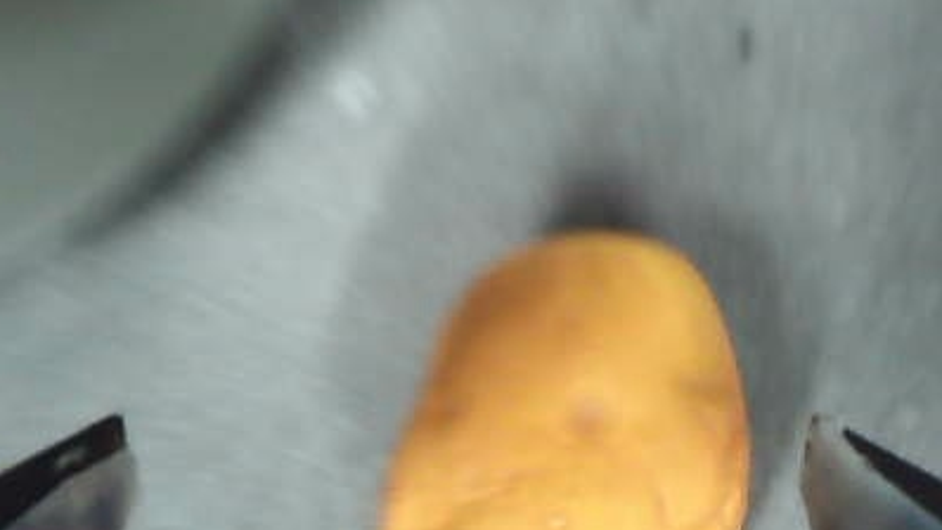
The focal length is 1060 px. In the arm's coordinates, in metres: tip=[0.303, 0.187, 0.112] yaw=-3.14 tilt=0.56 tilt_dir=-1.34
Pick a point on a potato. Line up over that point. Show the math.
Potato: pixel (564, 495)
Spot straight below the gripper: (501, 439)
Gap right in the picture ≈ 0.011 m
Gap up in the picture ≈ -0.008 m
Picture right, in the arm's axes = (cos(yaw), sin(yaw)) = (cos(-3.14), sin(-3.14)) = (-1.000, -0.002)
Picture up, in the arm's axes = (-sin(yaw), cos(yaw)) = (0.002, -1.000)
Move = gap right × picture right + gap up × picture up = 0.011 × (-1.000, -0.002) + (-0.008) × (0.002, -1.000) = (-0.011, 0.008) m
Goal = tip + move = (0.303, 0.187) + (-0.011, 0.008) = (0.292, 0.195) m
Length of the move = √((-0.011)² + 0.008²) = 0.014 m
Lined up to begin with (within 0.02 m)? 0.014 < 0.02, so yes
